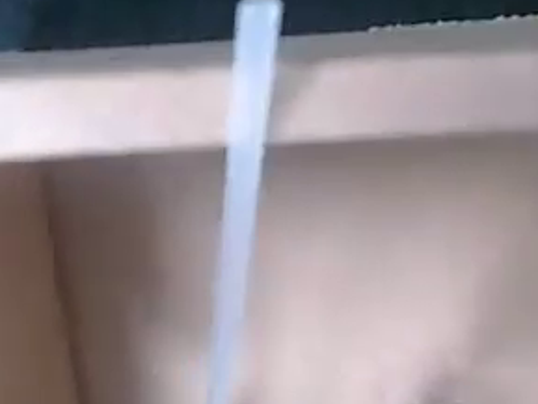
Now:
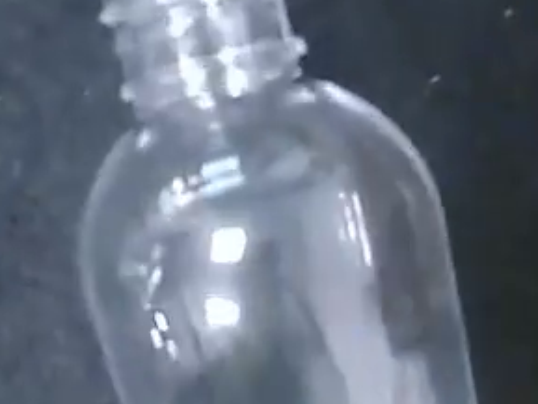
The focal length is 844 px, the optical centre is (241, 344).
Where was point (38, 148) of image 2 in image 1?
out of view
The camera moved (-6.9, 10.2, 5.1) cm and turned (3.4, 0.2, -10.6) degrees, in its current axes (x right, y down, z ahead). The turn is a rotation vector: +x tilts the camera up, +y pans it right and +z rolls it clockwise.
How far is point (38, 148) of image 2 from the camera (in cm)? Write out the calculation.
In image 1: out of view, so can't triangulate
Depth ~ 12.2 cm
